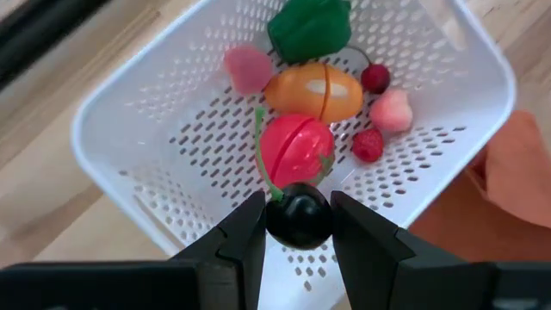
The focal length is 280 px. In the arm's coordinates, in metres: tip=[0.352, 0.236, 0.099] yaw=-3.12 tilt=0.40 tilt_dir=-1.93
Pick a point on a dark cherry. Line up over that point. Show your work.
Dark cherry: at (299, 215)
Spot straight below the gripper: (303, 206)
Gap right in the picture ~ -0.004 m
Gap up in the picture ~ -0.002 m
Picture right, in the arm's axes = (cos(yaw), sin(yaw)) = (cos(-3.12), sin(-3.12)) = (-1.000, -0.022)
Picture up, in the arm's axes = (-sin(yaw), cos(yaw)) = (0.022, -1.000)
Move = gap right * picture right + gap up * picture up = -0.004 * (-1.000, -0.022) + (-0.002) * (0.022, -1.000) = (0.004, 0.002) m
New position = tip + move = (0.352, 0.236) + (0.004, 0.002) = (0.356, 0.238) m
Distance to move = sqrt(0.004**2 + 0.002**2) = 0.004 m
Lined up before moving (within 0.02 m)? 0.004 < 0.02, so yes
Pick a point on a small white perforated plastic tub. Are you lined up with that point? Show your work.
Small white perforated plastic tub: at (164, 141)
Spot straight below the gripper: (303, 206)
Gap right in the picture ~ -0.076 m
Gap up in the picture ~ 0.033 m
Picture right, in the arm's axes = (cos(yaw), sin(yaw)) = (cos(-3.12), sin(-3.12)) = (-1.000, -0.022)
Picture up, in the arm's axes = (-sin(yaw), cos(yaw)) = (0.022, -1.000)
Move = gap right * picture right + gap up * picture up = -0.076 * (-1.000, -0.022) + 0.033 * (0.022, -1.000) = (0.077, -0.031) m
New position = tip + move = (0.352, 0.236) + (0.077, -0.031) = (0.429, 0.205) m
Distance to move = sqrt(0.077**2 + (-0.031)**2) = 0.083 m
Lined up (within 0.02 m)? 0.083 >= 0.02, so no
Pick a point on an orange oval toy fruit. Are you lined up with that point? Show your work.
Orange oval toy fruit: at (312, 90)
Spot straight below the gripper: (303, 206)
Gap right in the picture ~ 0.023 m
Gap up in the picture ~ 0.064 m
Picture right, in the arm's axes = (cos(yaw), sin(yaw)) = (cos(-3.12), sin(-3.12)) = (-1.000, -0.022)
Picture up, in the arm's axes = (-sin(yaw), cos(yaw)) = (0.022, -1.000)
Move = gap right * picture right + gap up * picture up = 0.023 * (-1.000, -0.022) + 0.064 * (0.022, -1.000) = (-0.022, -0.065) m
New position = tip + move = (0.352, 0.236) + (-0.022, -0.065) = (0.330, 0.171) m
Distance to move = sqrt((-0.022)**2 + (-0.065)**2) = 0.069 m
Lined up (within 0.02 m)? 0.069 >= 0.02, so no
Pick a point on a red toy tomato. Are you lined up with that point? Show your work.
Red toy tomato: at (297, 143)
Spot straight below the gripper: (303, 206)
Gap right in the picture ~ 0.011 m (measured parallel to the ground, though from here the point appears left of the landing spot)
Gap up in the picture ~ 0.029 m
Picture right, in the arm's axes = (cos(yaw), sin(yaw)) = (cos(-3.12), sin(-3.12)) = (-1.000, -0.022)
Picture up, in the arm's axes = (-sin(yaw), cos(yaw)) = (0.022, -1.000)
Move = gap right * picture right + gap up * picture up = 0.011 * (-1.000, -0.022) + 0.029 * (0.022, -1.000) = (-0.010, -0.029) m
New position = tip + move = (0.352, 0.236) + (-0.010, -0.029) = (0.342, 0.207) m
Distance to move = sqrt((-0.010)**2 + (-0.029)**2) = 0.031 m
Lined up (within 0.02 m)? 0.031 >= 0.02, so no
